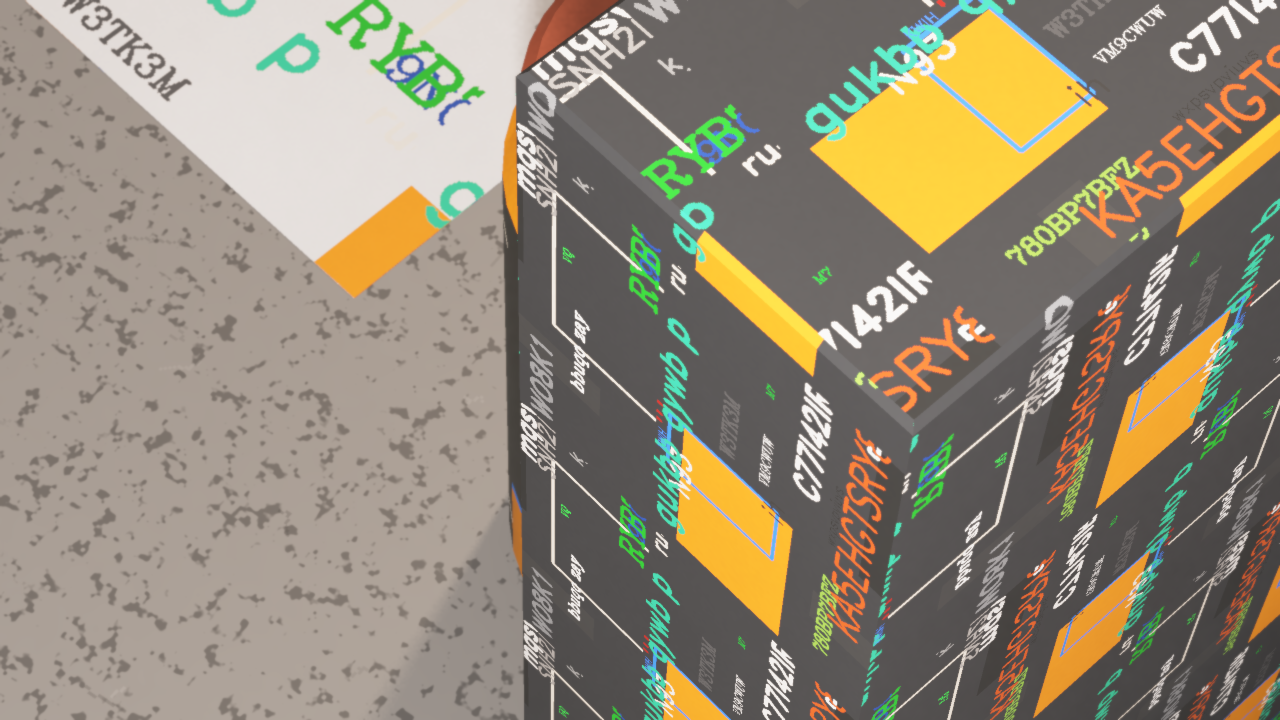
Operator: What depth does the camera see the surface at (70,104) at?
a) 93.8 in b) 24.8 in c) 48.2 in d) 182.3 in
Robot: b)
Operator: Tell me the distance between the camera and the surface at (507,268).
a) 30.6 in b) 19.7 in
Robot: b)
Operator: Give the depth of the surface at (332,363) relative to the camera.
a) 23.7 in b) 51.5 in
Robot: a)
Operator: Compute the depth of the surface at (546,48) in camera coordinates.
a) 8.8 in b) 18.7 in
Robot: b)
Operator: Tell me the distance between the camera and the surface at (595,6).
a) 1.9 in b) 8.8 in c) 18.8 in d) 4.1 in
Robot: c)
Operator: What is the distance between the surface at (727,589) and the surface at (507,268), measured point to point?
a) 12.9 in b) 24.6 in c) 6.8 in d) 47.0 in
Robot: c)
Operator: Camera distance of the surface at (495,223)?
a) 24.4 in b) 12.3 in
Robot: a)
